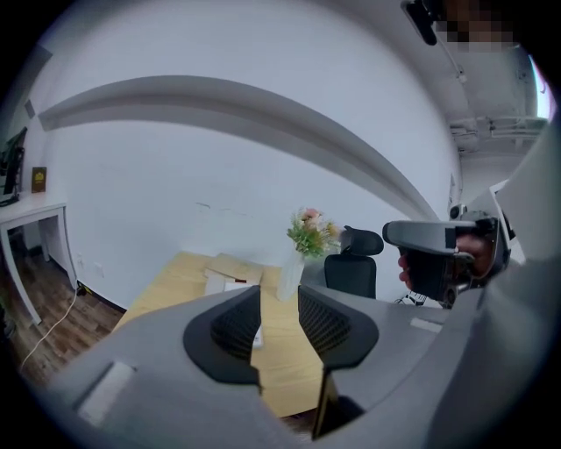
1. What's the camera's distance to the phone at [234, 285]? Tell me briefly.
Close to 39.6 cm.
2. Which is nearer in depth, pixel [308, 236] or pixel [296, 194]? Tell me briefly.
Pixel [308, 236], by the look of it.
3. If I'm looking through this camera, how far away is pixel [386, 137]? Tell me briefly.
Roughly 54.4 cm.
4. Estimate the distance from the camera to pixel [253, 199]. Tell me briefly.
Close to 62.5 cm.
